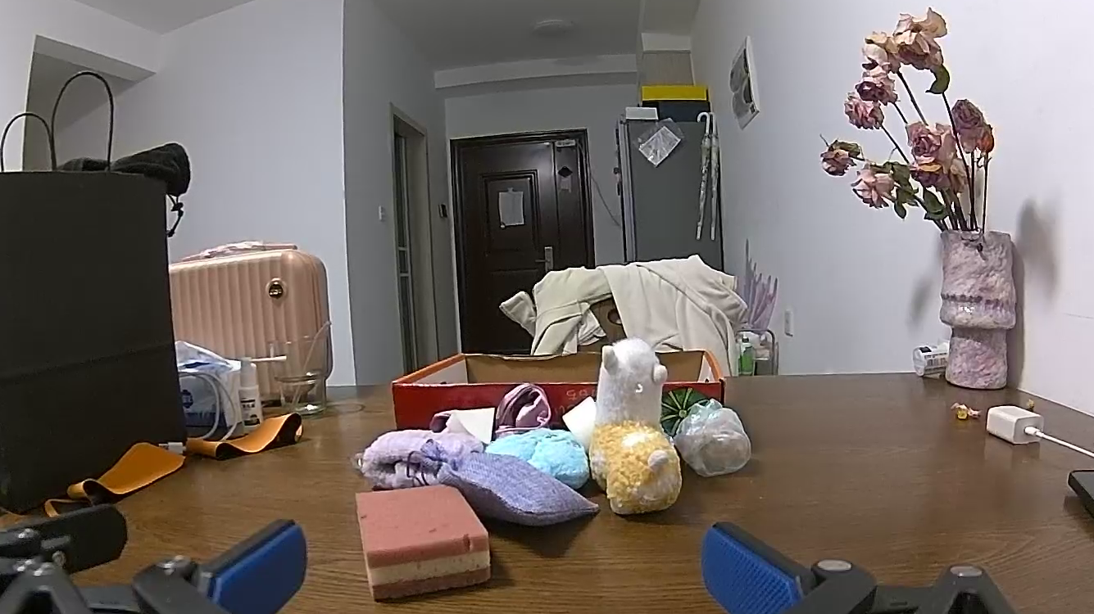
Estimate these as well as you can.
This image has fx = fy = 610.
### Should the photographer's focus distance for the pink sponge be set farther or nearer compared with that for the blue plush?
nearer

### Which half of the photo could be discarded by mistake without losing the part of the pink suitcase seen at column 238, row 296, left or right?
right

### If the image were rotated a full 360 degrees, which side would the black paper bag seen at column 56, row 263 be on, left or right?
left

